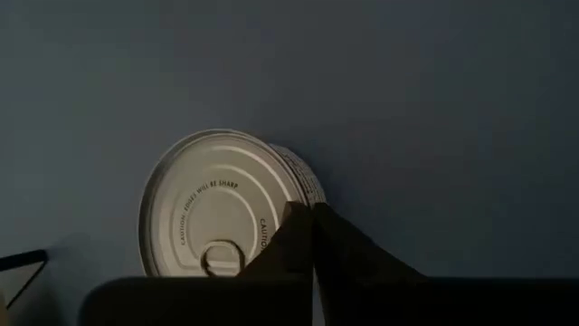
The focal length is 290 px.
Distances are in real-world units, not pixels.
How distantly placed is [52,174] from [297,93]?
0.762 feet

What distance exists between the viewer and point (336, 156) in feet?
0.451

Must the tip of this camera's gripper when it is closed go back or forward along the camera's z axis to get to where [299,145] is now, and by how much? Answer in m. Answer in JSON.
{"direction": "forward", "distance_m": 0.036}

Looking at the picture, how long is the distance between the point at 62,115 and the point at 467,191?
0.957 feet

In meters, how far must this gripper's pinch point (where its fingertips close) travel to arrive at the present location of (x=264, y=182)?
0.025

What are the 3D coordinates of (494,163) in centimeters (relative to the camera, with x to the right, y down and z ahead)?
(7.8, -0.1, 11.2)

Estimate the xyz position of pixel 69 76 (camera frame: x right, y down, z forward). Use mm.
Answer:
(-181, -72, 236)

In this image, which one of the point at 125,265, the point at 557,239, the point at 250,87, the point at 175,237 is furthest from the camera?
the point at 125,265

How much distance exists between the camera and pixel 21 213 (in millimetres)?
269

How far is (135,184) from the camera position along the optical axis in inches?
7.84

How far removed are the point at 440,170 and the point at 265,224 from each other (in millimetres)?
74

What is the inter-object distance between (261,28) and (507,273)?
0.157m

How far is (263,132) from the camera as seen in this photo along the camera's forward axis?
15.5 cm

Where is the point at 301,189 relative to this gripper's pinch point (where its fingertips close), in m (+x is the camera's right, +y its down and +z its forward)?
(-0.006, -0.010, 0.001)

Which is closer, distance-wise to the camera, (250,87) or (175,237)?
(175,237)

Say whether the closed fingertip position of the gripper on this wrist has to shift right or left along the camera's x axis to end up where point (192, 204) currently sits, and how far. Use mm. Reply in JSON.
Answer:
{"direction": "left", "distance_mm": 54}

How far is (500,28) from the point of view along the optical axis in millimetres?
111

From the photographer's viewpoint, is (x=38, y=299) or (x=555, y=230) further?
(x=38, y=299)

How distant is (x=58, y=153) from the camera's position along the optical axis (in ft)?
0.796

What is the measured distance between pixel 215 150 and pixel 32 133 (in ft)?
0.803

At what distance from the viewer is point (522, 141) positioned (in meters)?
0.108

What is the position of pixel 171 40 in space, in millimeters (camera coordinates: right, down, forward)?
(-76, -80, 185)

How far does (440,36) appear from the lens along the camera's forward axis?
0.119m

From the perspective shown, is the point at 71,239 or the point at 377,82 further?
the point at 71,239

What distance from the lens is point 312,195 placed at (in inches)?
4.67

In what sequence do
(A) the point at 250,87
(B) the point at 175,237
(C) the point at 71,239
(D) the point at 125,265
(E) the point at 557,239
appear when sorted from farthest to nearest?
1. (C) the point at 71,239
2. (D) the point at 125,265
3. (A) the point at 250,87
4. (B) the point at 175,237
5. (E) the point at 557,239

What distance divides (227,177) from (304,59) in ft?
0.230
